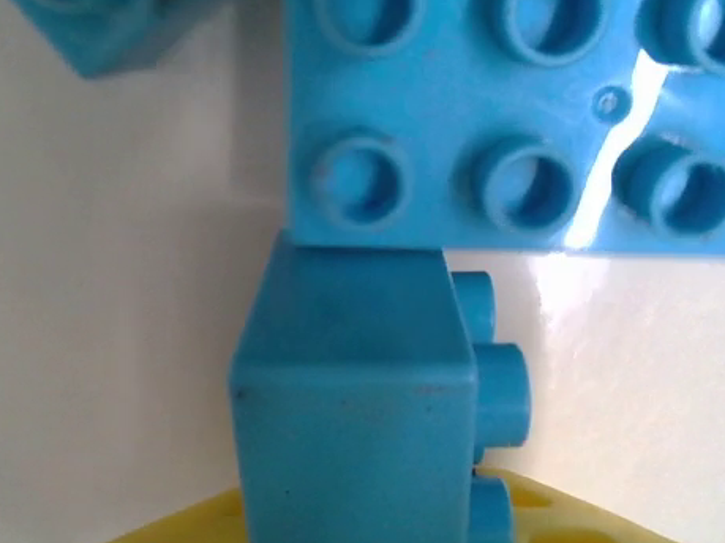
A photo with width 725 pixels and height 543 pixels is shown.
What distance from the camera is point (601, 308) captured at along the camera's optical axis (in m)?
0.088

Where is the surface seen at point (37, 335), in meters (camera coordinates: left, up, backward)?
(0.047, -0.009, -0.089)

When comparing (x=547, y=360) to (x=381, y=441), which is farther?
(x=547, y=360)

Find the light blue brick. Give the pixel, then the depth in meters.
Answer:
[356, 434], 0.048 meters

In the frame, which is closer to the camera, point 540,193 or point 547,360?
point 540,193

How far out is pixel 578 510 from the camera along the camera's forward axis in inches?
2.93

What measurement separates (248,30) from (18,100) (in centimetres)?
3.0

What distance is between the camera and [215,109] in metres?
0.078

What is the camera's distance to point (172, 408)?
9.4 centimetres

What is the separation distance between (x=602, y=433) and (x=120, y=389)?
0.074 metres

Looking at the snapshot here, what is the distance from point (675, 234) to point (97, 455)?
0.087 metres

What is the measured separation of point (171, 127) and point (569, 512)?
69 millimetres

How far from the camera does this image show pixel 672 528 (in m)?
0.104

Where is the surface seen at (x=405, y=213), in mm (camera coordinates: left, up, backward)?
(-4, 6, -61)

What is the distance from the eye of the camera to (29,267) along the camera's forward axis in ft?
0.281

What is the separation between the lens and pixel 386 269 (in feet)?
0.199

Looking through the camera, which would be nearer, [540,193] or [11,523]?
[540,193]

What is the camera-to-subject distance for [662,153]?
0.059m
